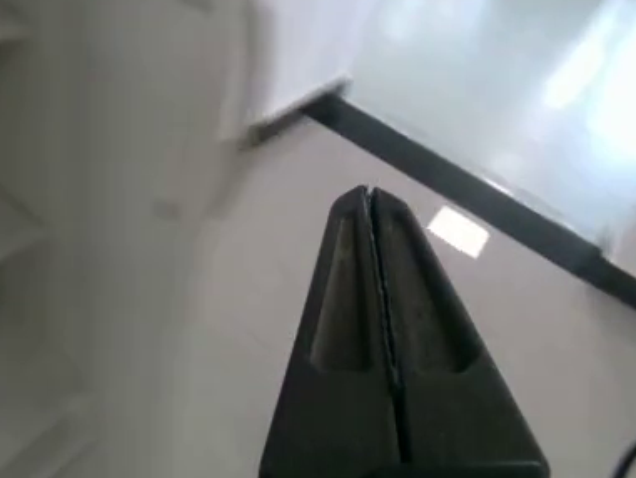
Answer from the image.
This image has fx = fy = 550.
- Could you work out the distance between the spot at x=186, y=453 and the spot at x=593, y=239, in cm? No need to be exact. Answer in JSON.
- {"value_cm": 102}
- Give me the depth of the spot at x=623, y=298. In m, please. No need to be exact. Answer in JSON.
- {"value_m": 1.29}
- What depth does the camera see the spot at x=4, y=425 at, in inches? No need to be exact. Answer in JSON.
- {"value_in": 26}
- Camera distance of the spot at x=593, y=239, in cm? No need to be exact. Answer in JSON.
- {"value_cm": 129}
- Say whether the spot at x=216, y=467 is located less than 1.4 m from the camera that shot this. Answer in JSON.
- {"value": true}
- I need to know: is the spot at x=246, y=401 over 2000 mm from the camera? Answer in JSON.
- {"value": false}
